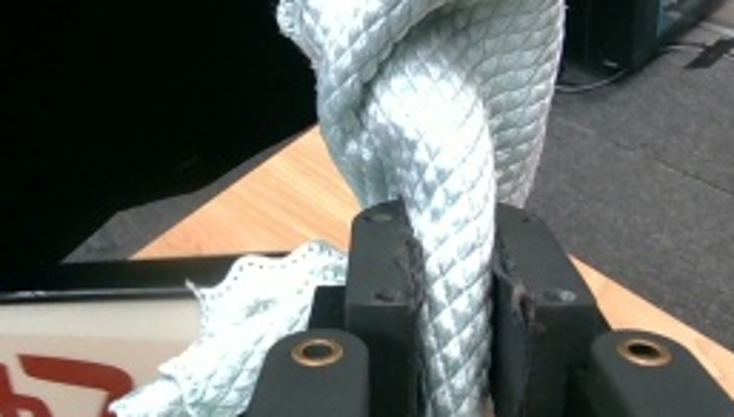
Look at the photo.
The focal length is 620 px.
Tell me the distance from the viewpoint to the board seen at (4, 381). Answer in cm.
15.1 centimeters
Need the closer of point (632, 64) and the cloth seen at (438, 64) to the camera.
The cloth seen at (438, 64)
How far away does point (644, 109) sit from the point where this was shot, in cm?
144.7 centimeters
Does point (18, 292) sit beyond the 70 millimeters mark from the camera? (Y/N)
Y
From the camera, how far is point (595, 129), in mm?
1445 millimeters
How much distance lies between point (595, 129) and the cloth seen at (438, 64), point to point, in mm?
1459 millimeters
